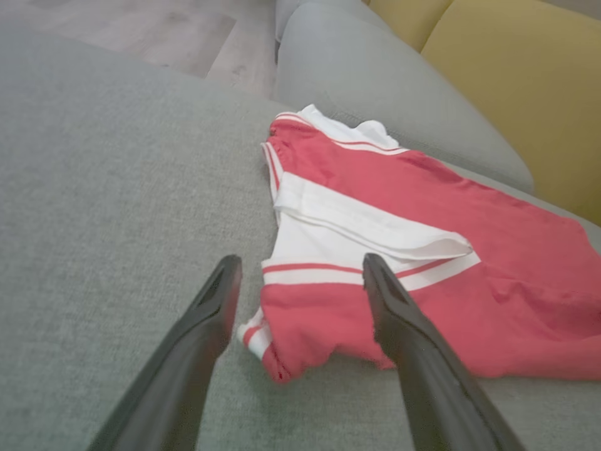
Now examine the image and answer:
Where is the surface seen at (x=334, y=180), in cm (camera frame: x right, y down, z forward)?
(2.7, -3.5, 24.0)

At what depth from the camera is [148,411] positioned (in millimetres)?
53

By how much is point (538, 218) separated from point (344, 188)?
271 millimetres

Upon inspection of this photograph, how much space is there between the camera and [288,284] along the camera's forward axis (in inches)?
5.85

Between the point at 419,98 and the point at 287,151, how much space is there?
0.540 metres

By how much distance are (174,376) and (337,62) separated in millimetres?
739

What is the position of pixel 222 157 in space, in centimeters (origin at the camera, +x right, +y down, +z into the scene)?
(-5.7, -5.0, 22.7)

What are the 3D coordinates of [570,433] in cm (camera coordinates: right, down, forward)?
(16.3, 12.5, 16.9)

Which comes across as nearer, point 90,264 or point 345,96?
point 90,264

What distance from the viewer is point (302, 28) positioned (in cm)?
101.1

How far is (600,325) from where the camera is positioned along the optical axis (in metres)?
0.234

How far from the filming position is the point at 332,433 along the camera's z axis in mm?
127

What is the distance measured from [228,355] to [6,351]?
0.082 m

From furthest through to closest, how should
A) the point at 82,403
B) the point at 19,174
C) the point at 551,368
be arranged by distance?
the point at 551,368
the point at 19,174
the point at 82,403

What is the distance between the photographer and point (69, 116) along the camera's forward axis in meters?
0.205

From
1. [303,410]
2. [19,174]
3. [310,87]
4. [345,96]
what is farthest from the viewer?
[310,87]

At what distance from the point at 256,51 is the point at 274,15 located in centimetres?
105.3

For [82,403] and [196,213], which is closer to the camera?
[82,403]

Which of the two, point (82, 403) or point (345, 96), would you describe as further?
point (345, 96)

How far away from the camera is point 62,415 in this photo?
0.101m

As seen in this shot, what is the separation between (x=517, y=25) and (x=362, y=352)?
121.2cm

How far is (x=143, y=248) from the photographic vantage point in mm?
153

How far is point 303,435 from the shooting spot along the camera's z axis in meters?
0.123
